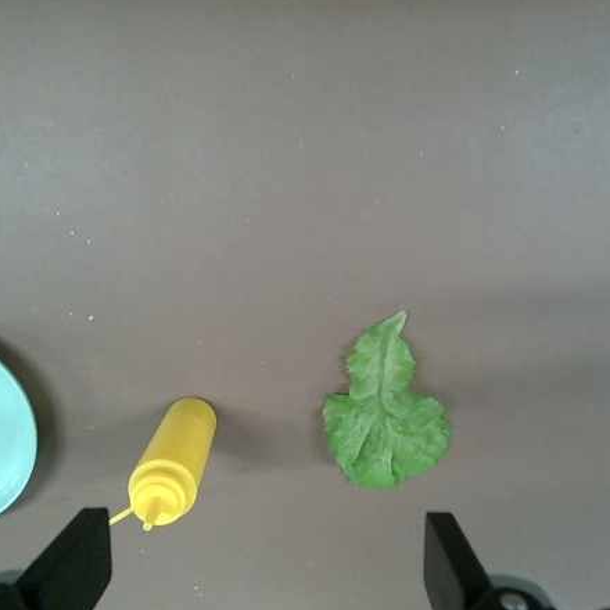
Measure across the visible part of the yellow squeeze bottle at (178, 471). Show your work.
Actual size ≈ 4.7 cm
Edge pixels: (143, 455), (200, 481)
Apparent size = √((200 - 143)² + (481 - 455)²) = 63 px
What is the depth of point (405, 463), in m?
0.51
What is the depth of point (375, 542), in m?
0.54
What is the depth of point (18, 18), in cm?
43.3
